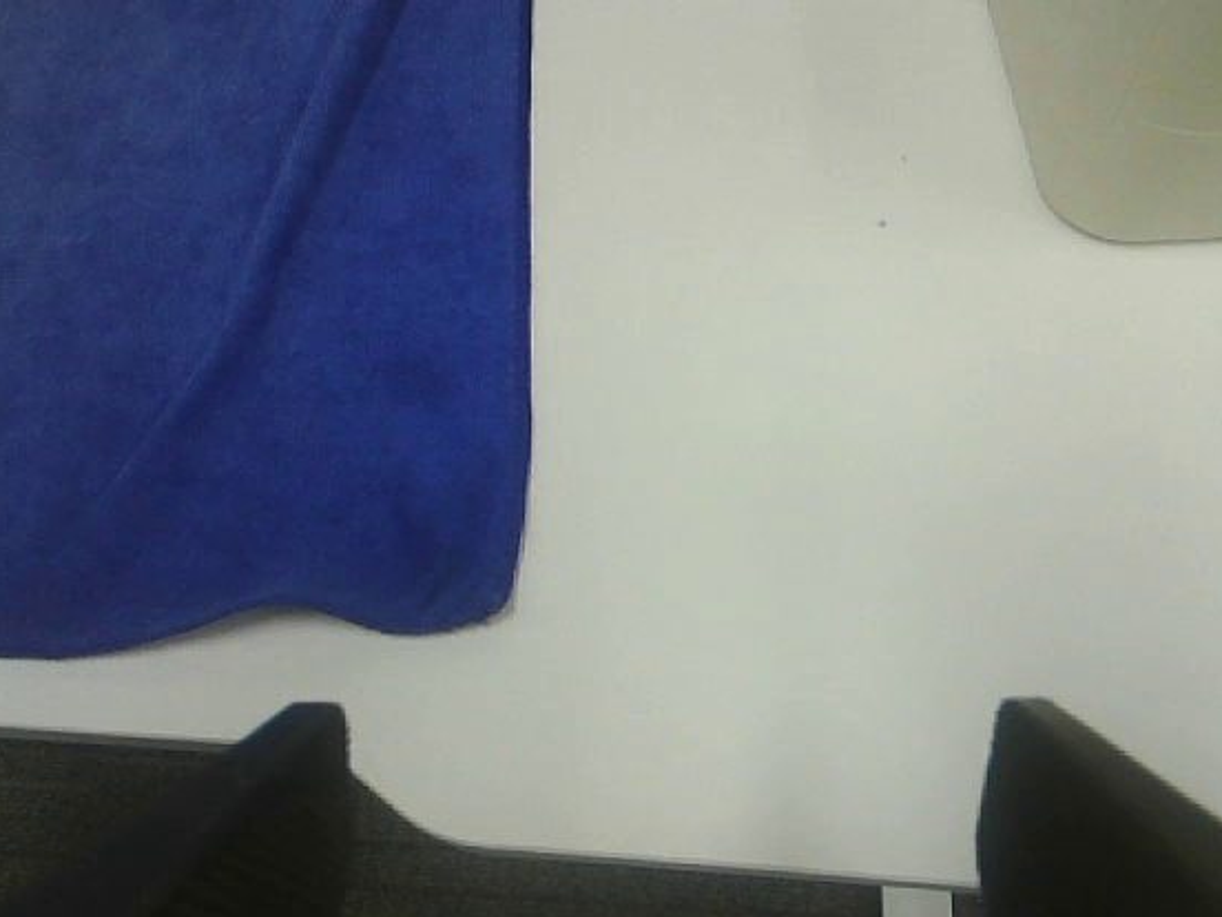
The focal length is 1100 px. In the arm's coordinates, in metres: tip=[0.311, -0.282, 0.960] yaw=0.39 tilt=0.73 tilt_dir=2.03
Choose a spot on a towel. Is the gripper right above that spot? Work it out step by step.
Towel: at (244, 220)
Spot straight below the gripper: (690, 868)
Gap right in the image ≈ -0.167 m
Gap up in the image ≈ 0.236 m
Image right, in the arm's axes = (cos(yaw), sin(yaw)) = (cos(0.39), sin(0.39)) = (0.925, 0.380)
Image up, in the arm's axes = (-sin(yaw), cos(yaw)) = (-0.380, 0.925)
Move = gap right × image right + gap up × image up = -0.167 × (0.925, 0.380) + 0.236 × (-0.380, 0.925) = (-0.244, 0.155) m
Goal = tip + move = (0.311, -0.282) + (-0.244, 0.155) = (0.067, -0.127) m
Distance to move = √((-0.244)² + 0.155²) = 0.289 m
Lined up (within 0.02 m)? 0.289 ≥ 0.02, so no
